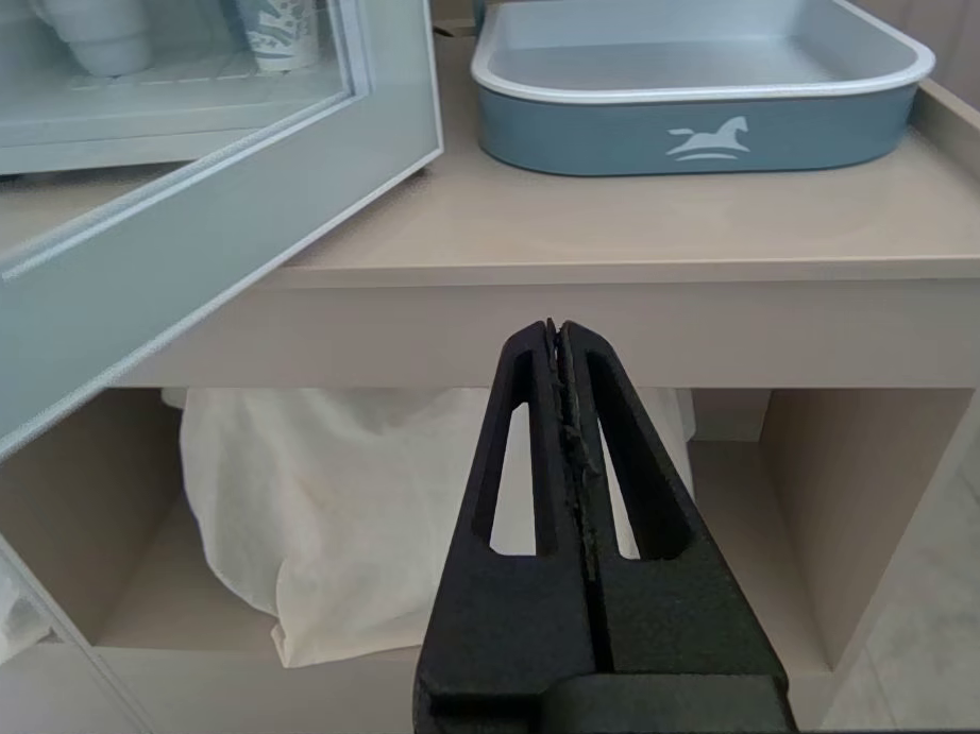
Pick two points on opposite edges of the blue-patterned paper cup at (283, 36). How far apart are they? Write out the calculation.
True span ~ 5.7 cm
Endpoints: (247, 36), (319, 36)
Apparent span = 319 - 247 = 72 px
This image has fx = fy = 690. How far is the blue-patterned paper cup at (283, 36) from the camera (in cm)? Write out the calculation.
Depth = focal length * true span / apparent span = 690 * 5.7 / 72 = 54.6 cm
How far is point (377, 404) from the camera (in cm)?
64.3
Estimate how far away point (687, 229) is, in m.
0.436
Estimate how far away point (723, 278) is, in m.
0.409
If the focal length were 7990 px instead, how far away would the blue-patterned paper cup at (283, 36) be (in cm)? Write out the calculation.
Depth = focal length * true span / apparent span = 7990 * 5.7 / 72 = 632.5 cm
